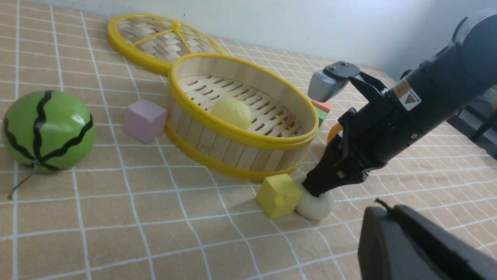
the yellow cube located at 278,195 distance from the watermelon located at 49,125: 23.3 centimetres
